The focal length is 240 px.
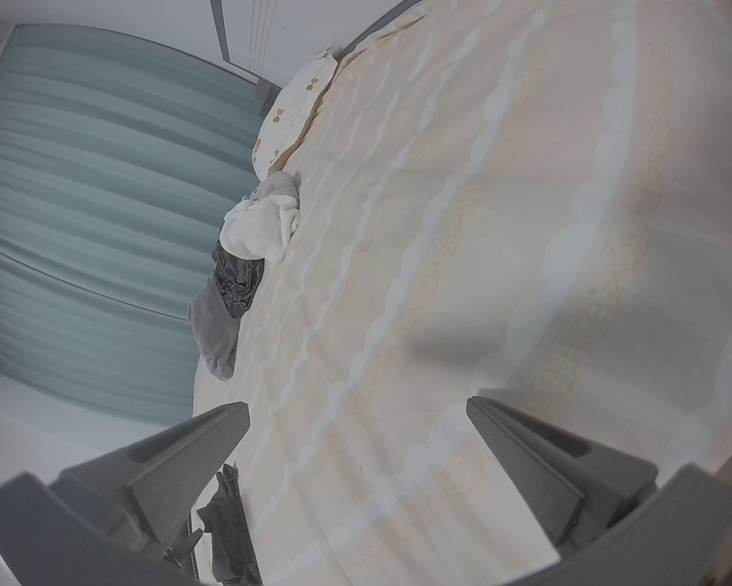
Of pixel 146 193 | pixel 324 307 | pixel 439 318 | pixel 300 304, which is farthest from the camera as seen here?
pixel 146 193

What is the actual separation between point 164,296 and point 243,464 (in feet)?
5.49

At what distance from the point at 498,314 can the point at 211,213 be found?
1673 mm

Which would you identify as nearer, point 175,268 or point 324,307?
point 324,307

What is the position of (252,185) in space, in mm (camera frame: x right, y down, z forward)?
(-720, -689, 1351)

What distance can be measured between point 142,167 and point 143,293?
86.6cm

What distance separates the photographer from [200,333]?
469 mm

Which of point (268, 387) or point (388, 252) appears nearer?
point (388, 252)

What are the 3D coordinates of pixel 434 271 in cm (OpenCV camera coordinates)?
(3.8, -1.2, 13.1)

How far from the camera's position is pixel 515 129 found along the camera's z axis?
0.10 m

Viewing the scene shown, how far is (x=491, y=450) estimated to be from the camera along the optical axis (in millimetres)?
71

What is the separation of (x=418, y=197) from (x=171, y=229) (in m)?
1.70

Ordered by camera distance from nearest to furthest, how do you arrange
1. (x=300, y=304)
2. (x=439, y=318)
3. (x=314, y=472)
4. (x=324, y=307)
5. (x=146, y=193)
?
(x=439, y=318) → (x=314, y=472) → (x=324, y=307) → (x=300, y=304) → (x=146, y=193)

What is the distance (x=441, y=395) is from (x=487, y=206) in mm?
97

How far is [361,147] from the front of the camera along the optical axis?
255 mm

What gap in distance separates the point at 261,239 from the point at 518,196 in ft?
1.23

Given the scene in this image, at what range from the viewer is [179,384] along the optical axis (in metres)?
1.76

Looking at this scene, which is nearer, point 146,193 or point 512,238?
point 512,238

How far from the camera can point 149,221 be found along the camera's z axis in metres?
1.13

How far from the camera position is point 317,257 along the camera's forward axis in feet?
0.87

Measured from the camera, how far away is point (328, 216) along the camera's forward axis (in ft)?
0.89

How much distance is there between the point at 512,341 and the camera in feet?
0.29

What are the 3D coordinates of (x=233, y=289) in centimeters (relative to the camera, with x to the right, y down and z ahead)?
(-29.3, -0.7, 48.6)
